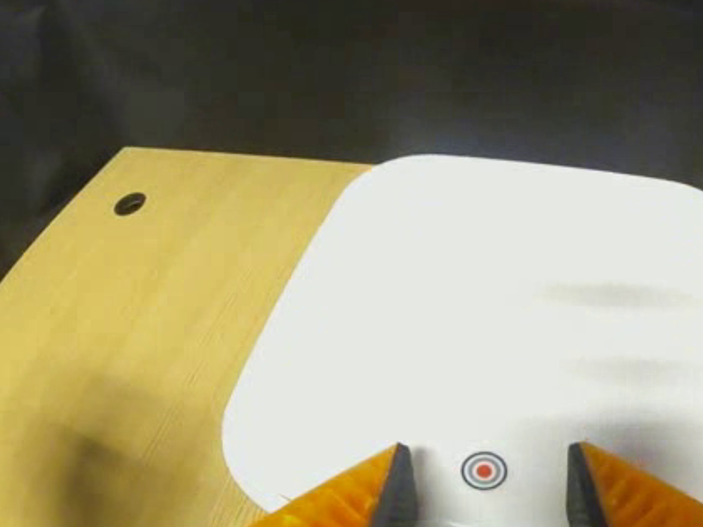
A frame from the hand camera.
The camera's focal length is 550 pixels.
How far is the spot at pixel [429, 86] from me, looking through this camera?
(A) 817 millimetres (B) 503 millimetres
(B) 503 millimetres
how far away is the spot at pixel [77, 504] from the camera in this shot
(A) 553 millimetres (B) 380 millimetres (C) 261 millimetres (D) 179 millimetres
(B) 380 millimetres
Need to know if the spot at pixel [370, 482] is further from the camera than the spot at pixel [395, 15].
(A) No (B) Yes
(A) No
